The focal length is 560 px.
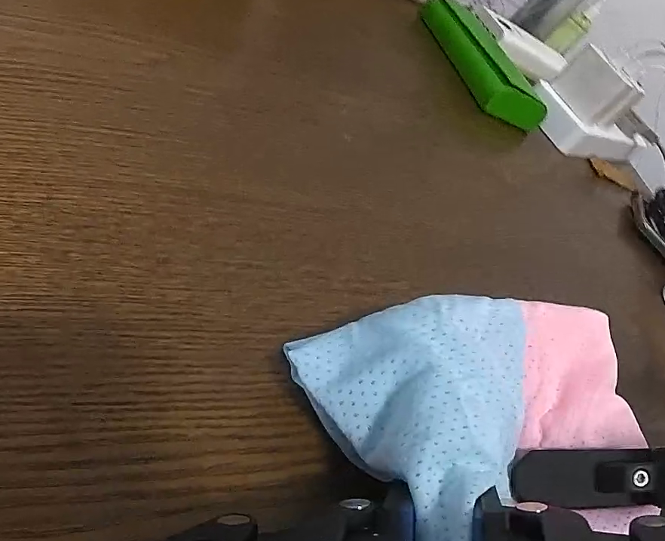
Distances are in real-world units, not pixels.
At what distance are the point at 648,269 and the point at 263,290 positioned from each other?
0.350 m

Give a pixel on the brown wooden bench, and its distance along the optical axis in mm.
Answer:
(56, 208), 164 mm

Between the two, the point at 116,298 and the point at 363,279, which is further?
the point at 363,279

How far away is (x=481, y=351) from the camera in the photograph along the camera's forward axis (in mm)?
165

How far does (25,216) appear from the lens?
156 mm

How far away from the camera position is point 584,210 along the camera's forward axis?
0.396 m

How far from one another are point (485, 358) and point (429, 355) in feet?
0.071

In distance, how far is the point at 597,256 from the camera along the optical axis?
1.162ft

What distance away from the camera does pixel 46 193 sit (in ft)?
0.543

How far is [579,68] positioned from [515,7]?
0.598 feet

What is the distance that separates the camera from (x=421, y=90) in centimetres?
37.1

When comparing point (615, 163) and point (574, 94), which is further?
point (615, 163)

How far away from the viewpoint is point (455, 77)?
1.408 feet

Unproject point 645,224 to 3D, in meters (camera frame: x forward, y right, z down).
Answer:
(0.423, 0.261, -0.045)

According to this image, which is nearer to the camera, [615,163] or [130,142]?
[130,142]

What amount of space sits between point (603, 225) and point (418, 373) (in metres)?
0.318

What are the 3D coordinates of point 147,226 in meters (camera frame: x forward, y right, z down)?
(0.178, -0.061, -0.015)

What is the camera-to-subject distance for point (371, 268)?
0.221 m
